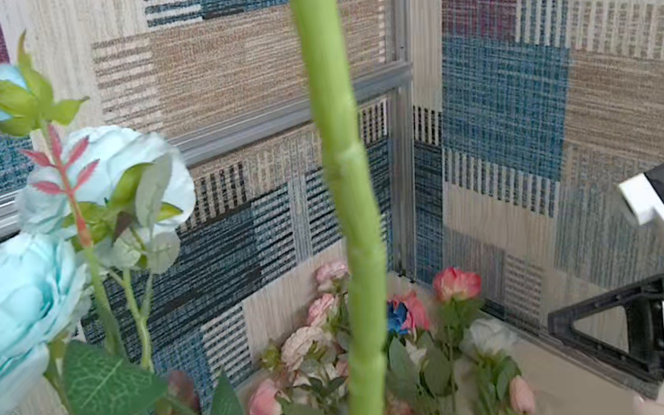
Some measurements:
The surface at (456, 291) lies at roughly 928 mm from the camera.
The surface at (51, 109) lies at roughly 239 mm from the camera.
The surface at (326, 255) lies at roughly 955 mm from the camera.
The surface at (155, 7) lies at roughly 610 mm from the camera.
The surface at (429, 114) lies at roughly 926 mm from the camera.
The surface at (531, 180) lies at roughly 822 mm from the camera.
